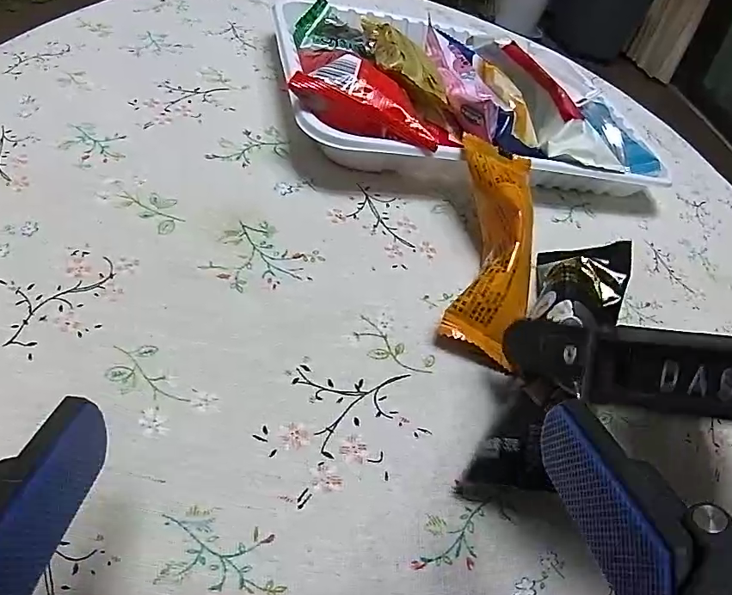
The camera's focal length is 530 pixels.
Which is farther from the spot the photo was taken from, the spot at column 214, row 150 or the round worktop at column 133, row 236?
the spot at column 214, row 150
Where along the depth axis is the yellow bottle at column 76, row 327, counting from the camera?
no yellow bottle in view
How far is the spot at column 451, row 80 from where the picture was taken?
about 31.1 centimeters
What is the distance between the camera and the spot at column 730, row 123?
about 202.5 centimeters
